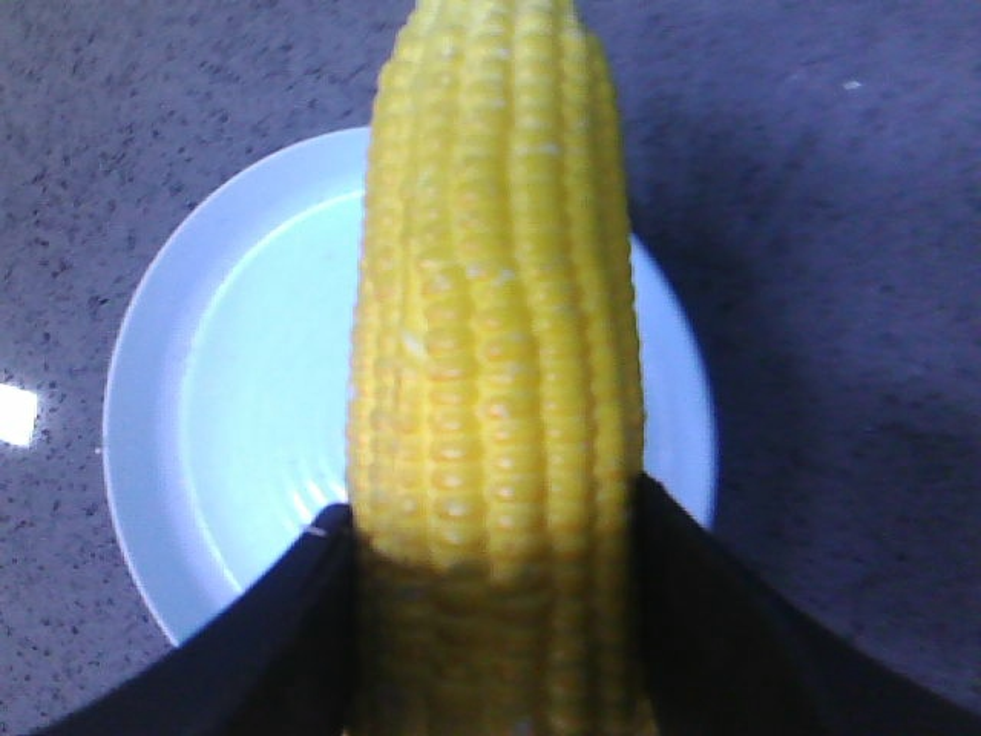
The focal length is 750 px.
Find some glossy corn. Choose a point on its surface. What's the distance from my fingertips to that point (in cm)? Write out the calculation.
Where the fingertips would meet: at (505, 557), depth ≈ 11.7 cm
Glossy corn: at (495, 422), depth ≈ 9.5 cm
Forward = object depth − fingertip depth = 9.5 − 11.7 = -2.2 cm
Right of the fingertips ≈ -0.2 cm
Down from the fingertips ≈ -2.3 cm
Distance = √(forward² + right² + down²) = √((-2.2)² + (-0.2)² + (-2.3)²) = 3.2 cm
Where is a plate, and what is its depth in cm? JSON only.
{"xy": [226, 391], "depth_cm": 25.1}
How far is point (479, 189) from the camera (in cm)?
10.1
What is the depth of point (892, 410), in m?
0.211
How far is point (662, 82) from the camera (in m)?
0.235
